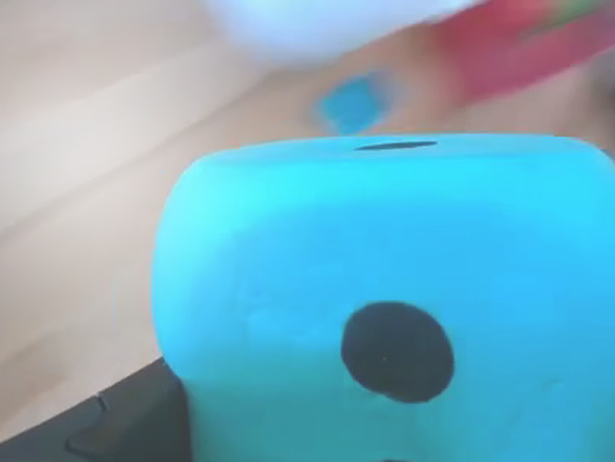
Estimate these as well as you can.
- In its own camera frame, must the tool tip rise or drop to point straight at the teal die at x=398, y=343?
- up
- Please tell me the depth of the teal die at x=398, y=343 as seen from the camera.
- 7.1 centimetres
